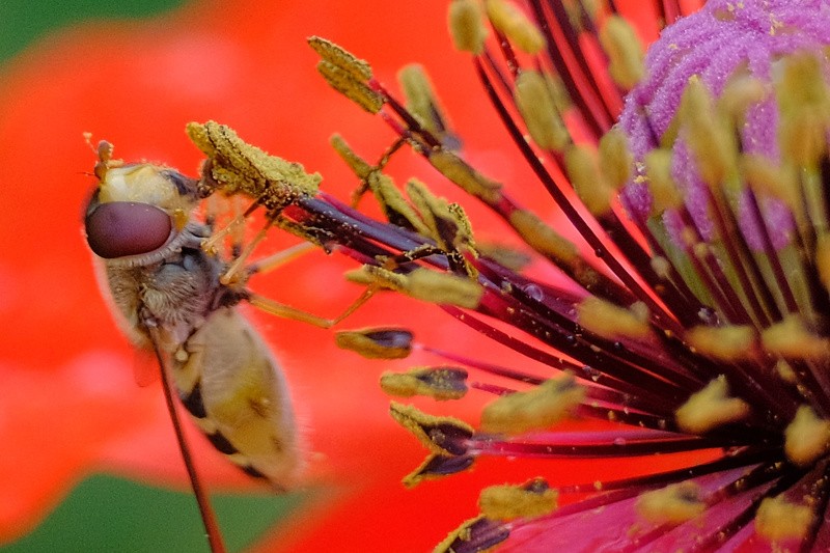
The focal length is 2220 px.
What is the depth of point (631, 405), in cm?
5.7
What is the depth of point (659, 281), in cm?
5.6
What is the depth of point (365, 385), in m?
0.072
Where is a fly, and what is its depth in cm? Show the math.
Position in the image: (202, 294)
Edges: (162, 166), (221, 549)
Size in the image = √((221 − 162)² + (549 − 166)²) = 388 px
Real size ≈ 1.1 cm
Depth = focal length × real size ÷ size in the image = 2220 × 1.1 ÷ 388 = 6.3 cm
